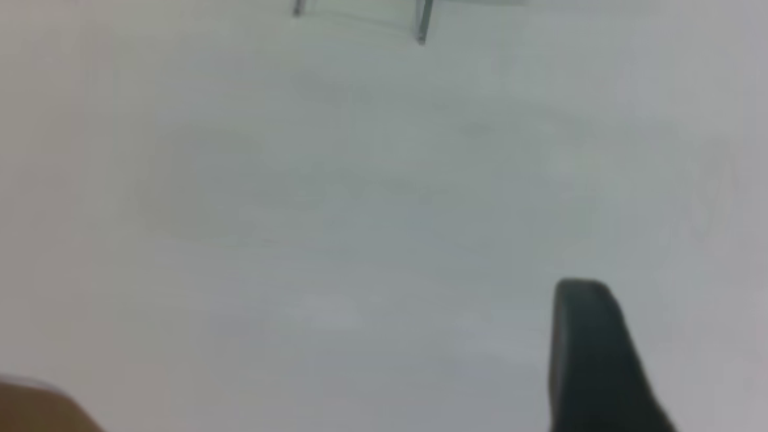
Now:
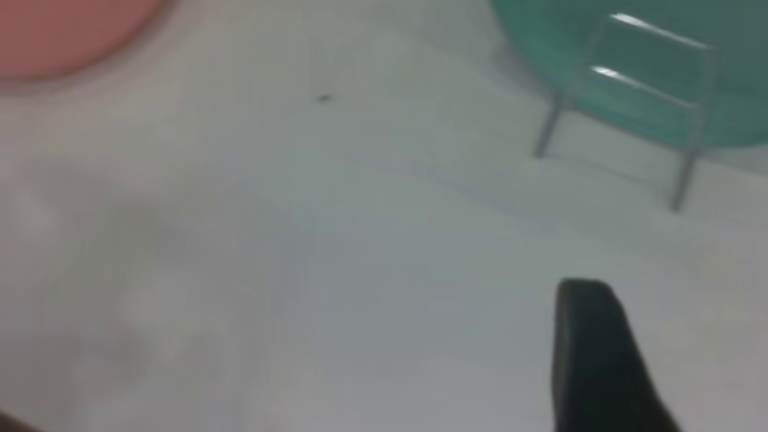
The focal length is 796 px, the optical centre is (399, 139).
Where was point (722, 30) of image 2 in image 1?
out of view
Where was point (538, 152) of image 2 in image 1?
[295, 11]
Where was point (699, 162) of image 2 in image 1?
[437, 1]
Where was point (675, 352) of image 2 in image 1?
[436, 152]
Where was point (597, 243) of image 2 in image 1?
[359, 78]
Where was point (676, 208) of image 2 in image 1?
[422, 40]
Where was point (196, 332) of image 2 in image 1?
out of view
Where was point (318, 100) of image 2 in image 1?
out of view
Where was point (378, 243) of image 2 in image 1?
[152, 109]
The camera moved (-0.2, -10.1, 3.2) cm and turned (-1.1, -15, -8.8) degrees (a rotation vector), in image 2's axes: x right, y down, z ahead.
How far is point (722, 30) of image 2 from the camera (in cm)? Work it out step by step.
Same point in image 1: out of view, so can't triangulate
Depth ≈ 42.3 cm
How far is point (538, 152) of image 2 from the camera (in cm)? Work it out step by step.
Same point in image 1: (295, 11)
Lens distortion: small
Without the rotation = (295, 11) rotated by (1.1, 15, 8.8) degrees = (526, -4)
Disparity in y = -4 - 152 = -156 px
Pixels from centre = -4 - 139 = -143 px
Depth = (focal length * move down - pixels from centre * move ahead) / disparity = (796 * (-10.1) - (-143) * 3.2) / (-156) = (-8039.6 - (-457.6)) / (-156) = -7582 / (-156) = 48.6 cm
